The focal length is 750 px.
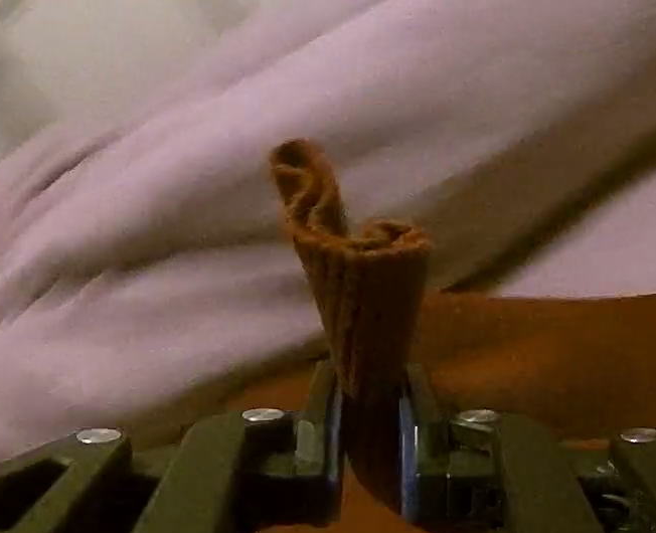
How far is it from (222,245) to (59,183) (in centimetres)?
51.5

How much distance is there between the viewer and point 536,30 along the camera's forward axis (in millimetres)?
383

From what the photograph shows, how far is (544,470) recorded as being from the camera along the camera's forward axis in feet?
0.276

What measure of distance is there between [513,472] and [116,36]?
234.6cm

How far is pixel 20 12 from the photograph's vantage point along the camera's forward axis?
2177 millimetres

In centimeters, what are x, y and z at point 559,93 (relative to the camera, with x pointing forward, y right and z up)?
(38.1, 12.4, 9.2)

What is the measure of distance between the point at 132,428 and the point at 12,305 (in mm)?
245

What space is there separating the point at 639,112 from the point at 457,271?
13.9cm

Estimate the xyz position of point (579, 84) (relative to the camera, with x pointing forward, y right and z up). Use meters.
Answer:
(0.377, 0.134, 0.096)

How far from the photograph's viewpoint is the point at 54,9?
2.166m

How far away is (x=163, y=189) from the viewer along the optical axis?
50.2 cm

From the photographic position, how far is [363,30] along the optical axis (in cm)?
45.9

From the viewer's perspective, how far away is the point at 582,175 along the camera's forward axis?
1.319 feet

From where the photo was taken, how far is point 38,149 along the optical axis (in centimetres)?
100.4

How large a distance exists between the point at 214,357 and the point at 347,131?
17.4 centimetres

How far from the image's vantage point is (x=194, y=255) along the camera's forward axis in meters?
0.509

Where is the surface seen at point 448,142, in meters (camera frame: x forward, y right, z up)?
(0.402, 0.066, 0.068)

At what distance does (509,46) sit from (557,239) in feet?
0.374
